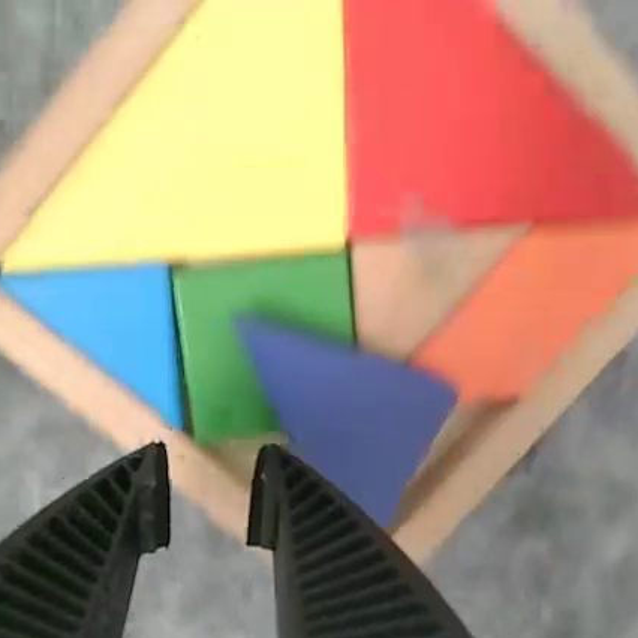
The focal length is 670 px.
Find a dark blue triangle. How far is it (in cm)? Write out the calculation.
Position in the image: (351, 412)
Edge pixels: (257, 371), (424, 459)
Apparent span = √((424 − 257)² + (459 − 371)²) = 189 px
Actual span ≈ 4.1 cm
Distance from the camera = focal length × actual span / apparent span = 670 × 4.1 / 189 = 14.5 cm
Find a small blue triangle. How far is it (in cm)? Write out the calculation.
Position in the image: (105, 315)
Edge pixels: (89, 355), (162, 264)
Apparent span = √((162 − 89)² + (355 − 264)²) = 117 px
Actual span ≈ 2.4 cm
Distance from the camera = focal length × actual span / apparent span = 670 × 2.4 / 117 = 13.7 cm
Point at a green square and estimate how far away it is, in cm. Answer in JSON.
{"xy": [216, 361], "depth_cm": 13.9}
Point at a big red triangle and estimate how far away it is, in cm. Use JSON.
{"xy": [463, 122], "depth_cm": 13.4}
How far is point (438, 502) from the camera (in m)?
0.152
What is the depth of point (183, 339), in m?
0.138
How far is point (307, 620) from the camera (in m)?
0.087
